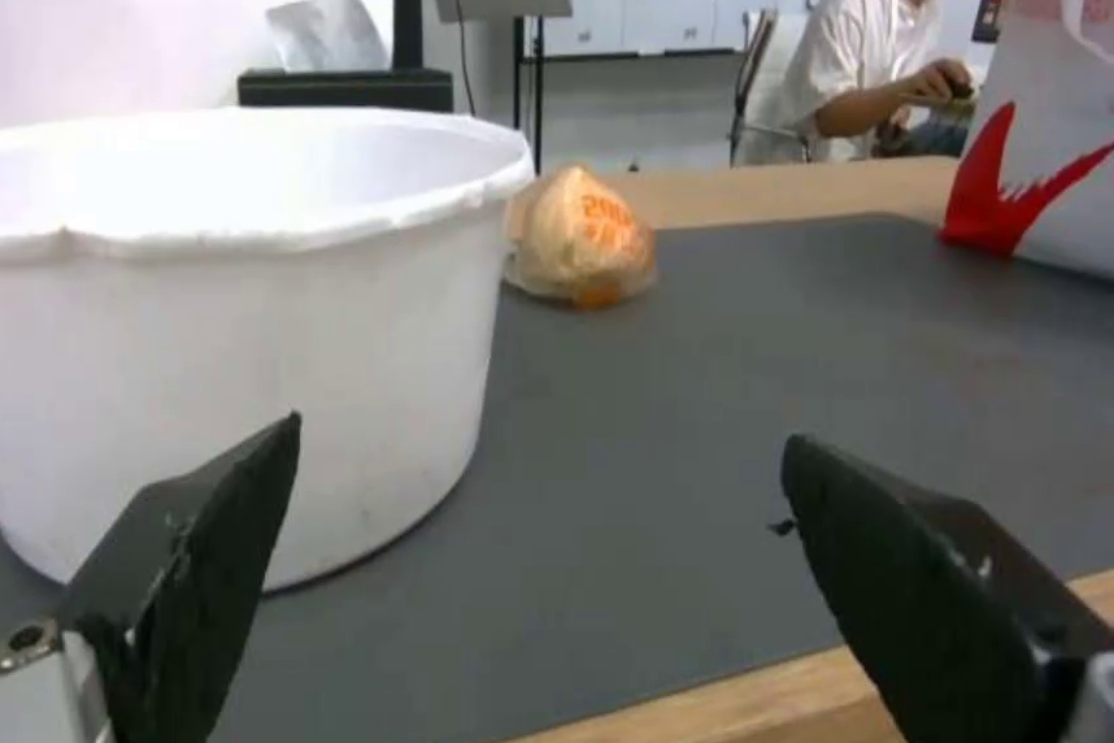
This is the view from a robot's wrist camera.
> Can the hand, opened 7 inches, get around the bag seen at (583, 252)?
yes
> Length of the straight line joining the bag seen at (583, 252) and the round white plastic bowl seen at (116, 294)? Spell it out.
eleven inches
> What's the camera's distance to the bag seen at (583, 252)? Spell it out.
fifteen inches
